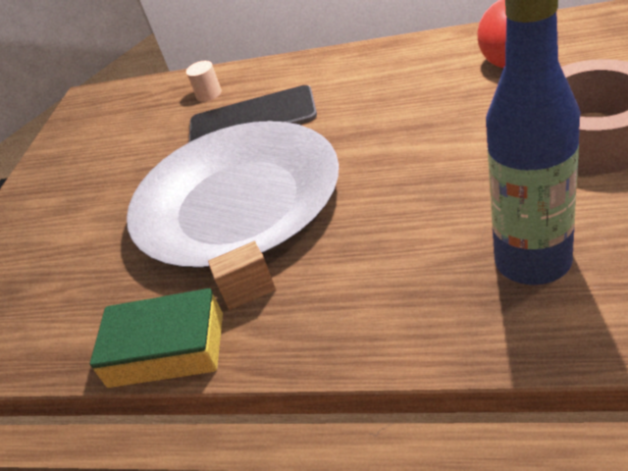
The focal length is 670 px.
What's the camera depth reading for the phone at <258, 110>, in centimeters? 79.2
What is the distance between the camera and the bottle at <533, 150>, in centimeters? 43.7
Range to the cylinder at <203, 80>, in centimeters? 83.4
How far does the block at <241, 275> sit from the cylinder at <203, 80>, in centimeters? 36.7
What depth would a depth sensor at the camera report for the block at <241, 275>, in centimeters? 55.7
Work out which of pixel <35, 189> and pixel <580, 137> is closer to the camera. pixel <580, 137>
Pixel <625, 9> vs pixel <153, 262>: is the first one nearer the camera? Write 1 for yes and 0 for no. 0
